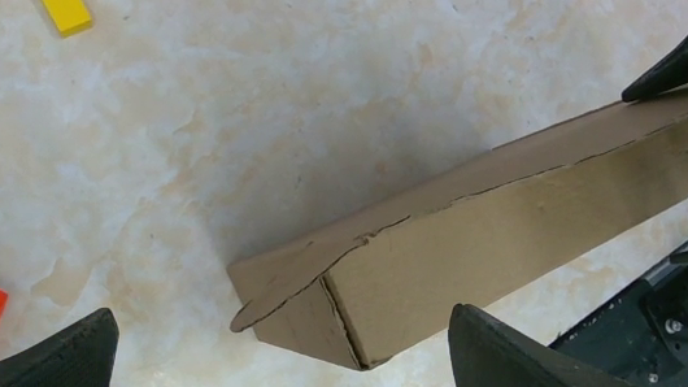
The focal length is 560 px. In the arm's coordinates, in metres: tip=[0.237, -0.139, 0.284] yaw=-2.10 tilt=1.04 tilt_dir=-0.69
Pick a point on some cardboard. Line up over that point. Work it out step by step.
Cardboard: pixel (351, 292)
Going straight down, the gripper lands at: (187, 327)
Offset right in the image: about 0.052 m
Offset up in the image: about 0.013 m
Image right, in the arm's axes = (cos(yaw), sin(yaw)) = (cos(-2.10), sin(-2.10)) = (-0.505, -0.863)
Image up, in the arm's axes = (-sin(yaw), cos(yaw)) = (0.863, -0.505)
Move = offset right * image right + offset up * image up = 0.052 * (-0.505, -0.863) + 0.013 * (0.863, -0.505) = (-0.015, -0.051) m
Target = tip + move = (0.237, -0.139) + (-0.015, -0.051) = (0.222, -0.190) m
Distance to move = sqrt((-0.015)^2 + (-0.051)^2) = 0.053 m
Lined up before moving (within 0.02 m)? 0.053 >= 0.02, so no
